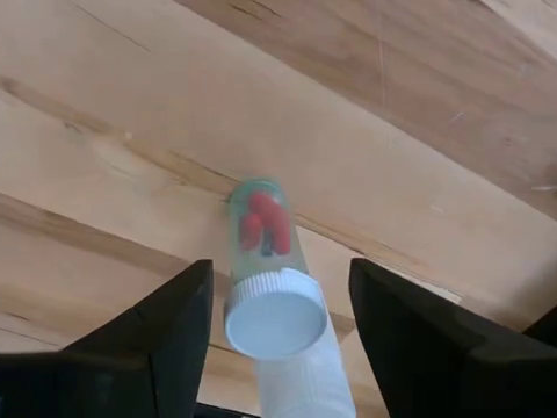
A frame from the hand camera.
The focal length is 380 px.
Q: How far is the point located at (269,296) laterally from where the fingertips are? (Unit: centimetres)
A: 0.6 cm left
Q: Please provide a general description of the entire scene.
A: The photograph shows a light wooden surface with visible grain and darker streaks. Near the centre is a clear, greenish container with a pale, ridged cap and red contents, and a pale, translucent cylindrical object is visible below it. Two black gripper fingers extend into view from the lower edge, one on each side.
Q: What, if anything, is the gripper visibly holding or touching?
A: The gripper is not visibly touching anything, as there are gaps between its fingers and the object between them.
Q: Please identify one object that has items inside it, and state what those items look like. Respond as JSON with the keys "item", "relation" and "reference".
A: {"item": "red objects", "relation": "in", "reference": "clear greenish container with a pale cap"}
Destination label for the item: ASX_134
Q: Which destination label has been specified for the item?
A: The specified destination label is ASX_134.
